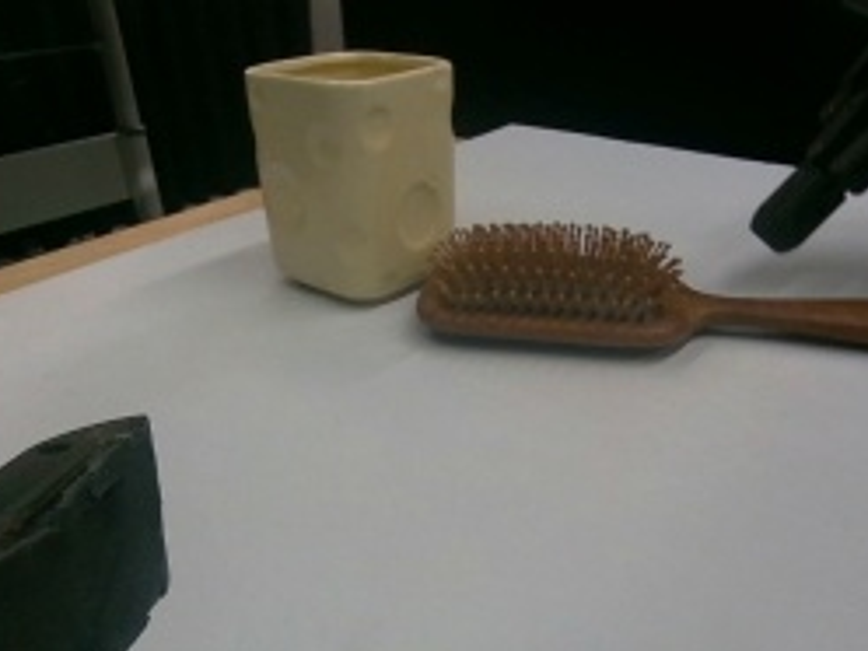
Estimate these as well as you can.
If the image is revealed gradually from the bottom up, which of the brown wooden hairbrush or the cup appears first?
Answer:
the brown wooden hairbrush
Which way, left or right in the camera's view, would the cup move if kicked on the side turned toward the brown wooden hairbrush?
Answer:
left
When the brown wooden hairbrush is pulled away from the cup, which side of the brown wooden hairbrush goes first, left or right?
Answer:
right
